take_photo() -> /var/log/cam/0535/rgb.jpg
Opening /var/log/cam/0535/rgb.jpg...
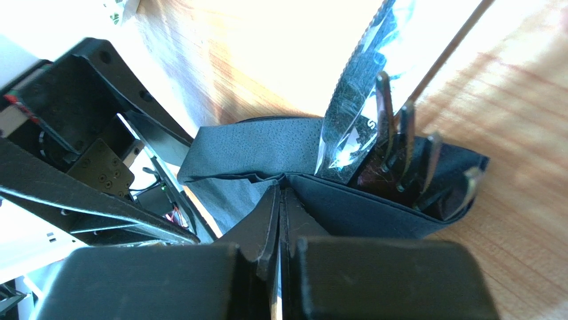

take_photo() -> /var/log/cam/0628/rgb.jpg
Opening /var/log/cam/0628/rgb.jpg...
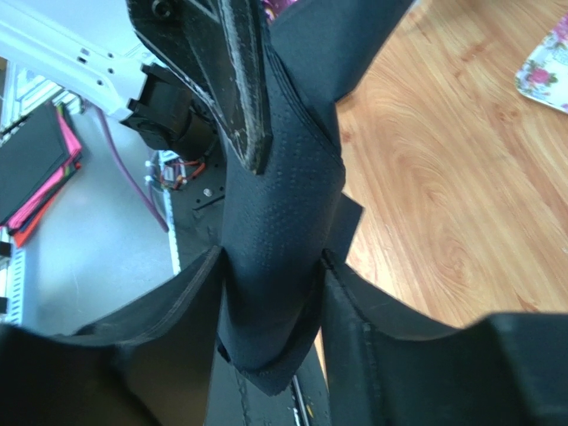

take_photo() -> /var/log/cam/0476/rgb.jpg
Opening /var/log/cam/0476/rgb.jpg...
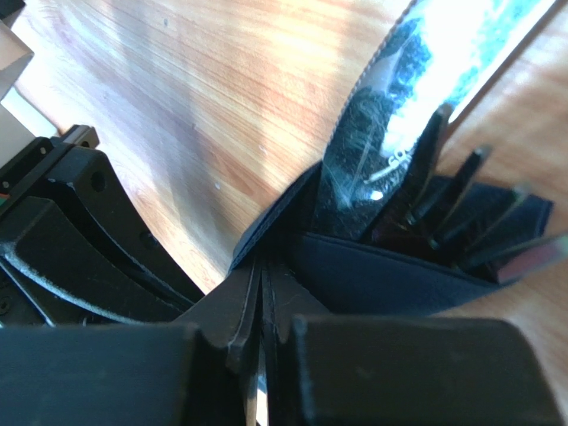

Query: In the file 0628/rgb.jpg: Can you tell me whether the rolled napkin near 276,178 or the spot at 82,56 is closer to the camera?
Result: The rolled napkin near 276,178 is closest.
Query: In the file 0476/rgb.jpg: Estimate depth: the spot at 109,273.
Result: 13.7 cm, roughly.
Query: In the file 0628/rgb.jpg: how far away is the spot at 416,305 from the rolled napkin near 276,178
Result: It comes to 32.8 cm.
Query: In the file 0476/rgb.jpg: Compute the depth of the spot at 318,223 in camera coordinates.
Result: Somewhere near 11.4 cm.
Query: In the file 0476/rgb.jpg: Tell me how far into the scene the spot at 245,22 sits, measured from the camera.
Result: The depth is 10.2 cm.
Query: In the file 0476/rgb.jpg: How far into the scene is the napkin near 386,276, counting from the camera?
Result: Estimated at 9.8 cm.
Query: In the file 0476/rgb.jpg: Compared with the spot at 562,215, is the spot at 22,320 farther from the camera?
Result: Yep.
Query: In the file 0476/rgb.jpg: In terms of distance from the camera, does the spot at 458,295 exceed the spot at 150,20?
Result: Nope.
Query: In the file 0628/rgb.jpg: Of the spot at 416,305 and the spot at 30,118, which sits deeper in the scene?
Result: The spot at 30,118, by depth.
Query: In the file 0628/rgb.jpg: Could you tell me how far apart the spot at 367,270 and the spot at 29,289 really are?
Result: Close to 60.3 cm.
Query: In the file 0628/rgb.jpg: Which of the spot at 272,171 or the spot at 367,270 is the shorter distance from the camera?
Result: Looks like the spot at 272,171.
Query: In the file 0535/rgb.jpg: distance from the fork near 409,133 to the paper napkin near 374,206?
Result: ~2.9 cm
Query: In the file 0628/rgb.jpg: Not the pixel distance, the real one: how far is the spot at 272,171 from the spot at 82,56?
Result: Around 39.8 cm.
